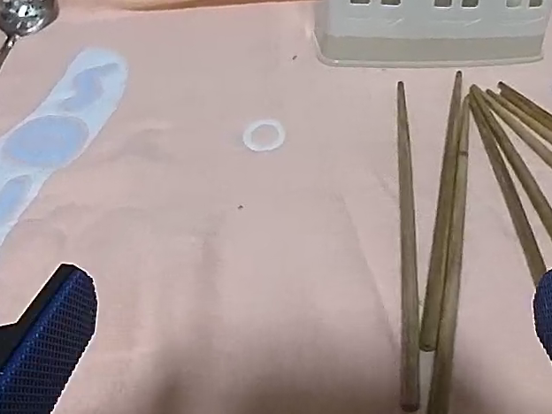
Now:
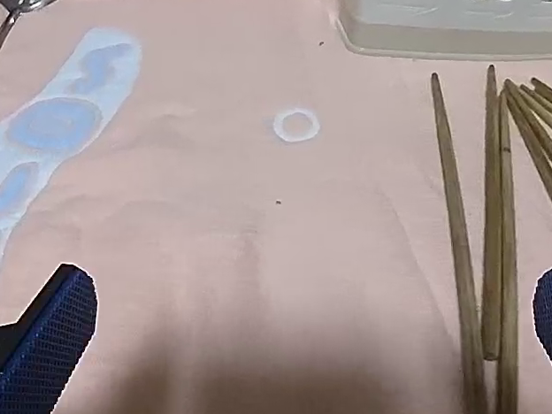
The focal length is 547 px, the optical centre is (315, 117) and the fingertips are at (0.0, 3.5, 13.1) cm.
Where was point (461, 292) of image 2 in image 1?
[406, 288]
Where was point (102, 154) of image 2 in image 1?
[88, 166]
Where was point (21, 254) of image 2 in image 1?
[14, 259]
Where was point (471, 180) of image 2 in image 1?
[426, 184]
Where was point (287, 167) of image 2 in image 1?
[253, 176]
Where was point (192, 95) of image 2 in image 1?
[171, 110]
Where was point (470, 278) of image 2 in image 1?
[415, 275]
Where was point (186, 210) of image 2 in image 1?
[160, 217]
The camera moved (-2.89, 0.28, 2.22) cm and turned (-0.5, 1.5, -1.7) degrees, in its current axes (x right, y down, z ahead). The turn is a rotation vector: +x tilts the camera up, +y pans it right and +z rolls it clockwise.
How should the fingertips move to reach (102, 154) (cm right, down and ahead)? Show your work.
Same point in image 1: (88, 166)
Lens distortion: too large to triangulate
Depth by eye ~ 26.9 cm
Right of the camera ~ -11.1 cm
Down from the camera ~ 1.9 cm
From the fingertips = (right, down, depth) - fingertips = (-11.1, 1.9, 26.9) - (0.0, 3.5, 13.1) = (-11.1, -1.6, 13.8) cm
Would the fingertips close on that exact spot? no
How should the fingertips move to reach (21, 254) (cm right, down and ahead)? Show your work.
Same point in image 1: (14, 259)
Lens distortion: too large to triangulate
Depth by eye ~ 20.8 cm
Right of the camera ~ -12.8 cm
Down from the camera ~ 5.9 cm
From the fingertips = (right, down, depth) - fingertips = (-12.8, 5.9, 20.8) - (0.0, 3.5, 13.1) = (-12.8, 2.4, 7.7) cm
Would the fingertips close on that exact spot? no
